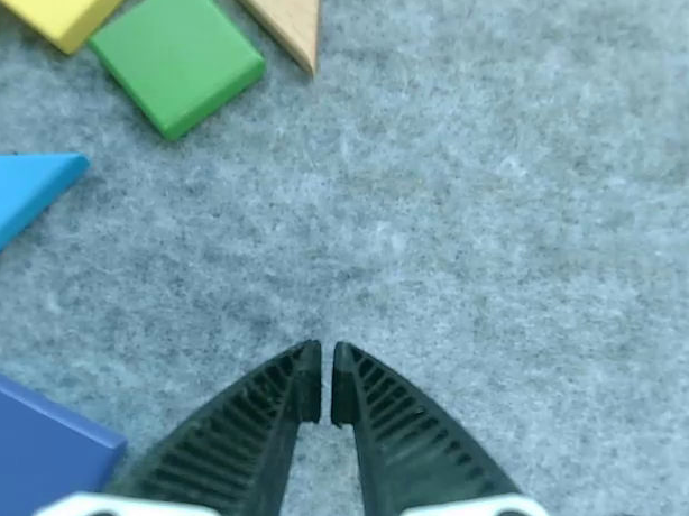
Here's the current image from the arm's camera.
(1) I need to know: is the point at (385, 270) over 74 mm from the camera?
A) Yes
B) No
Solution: A
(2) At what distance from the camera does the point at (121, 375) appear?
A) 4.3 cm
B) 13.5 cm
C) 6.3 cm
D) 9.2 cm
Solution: B
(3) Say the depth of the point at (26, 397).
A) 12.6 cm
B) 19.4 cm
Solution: A
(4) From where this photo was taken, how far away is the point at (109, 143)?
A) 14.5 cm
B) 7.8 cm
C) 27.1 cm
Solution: A
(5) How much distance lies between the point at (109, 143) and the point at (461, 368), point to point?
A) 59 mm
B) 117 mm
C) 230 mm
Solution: B
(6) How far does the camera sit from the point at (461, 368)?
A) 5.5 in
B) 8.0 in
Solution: A
